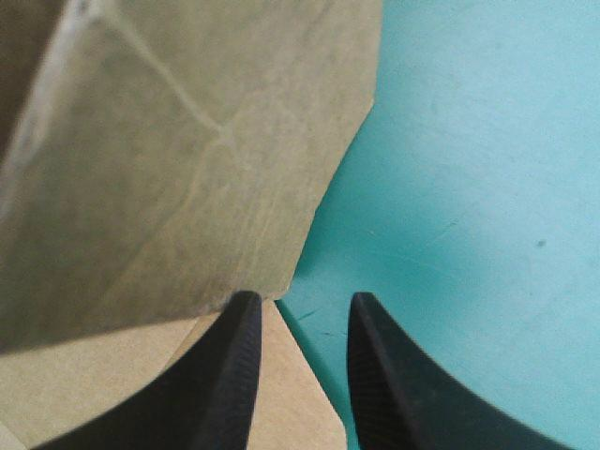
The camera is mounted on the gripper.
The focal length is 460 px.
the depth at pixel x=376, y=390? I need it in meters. 0.087 m
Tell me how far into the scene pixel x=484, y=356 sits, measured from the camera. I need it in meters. 0.212 m
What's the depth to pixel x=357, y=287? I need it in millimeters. 224 mm
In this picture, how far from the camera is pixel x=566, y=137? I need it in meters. 0.201 m
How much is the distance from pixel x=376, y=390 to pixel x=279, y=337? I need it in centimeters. 14.8 cm
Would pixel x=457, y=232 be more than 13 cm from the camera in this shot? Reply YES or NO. YES
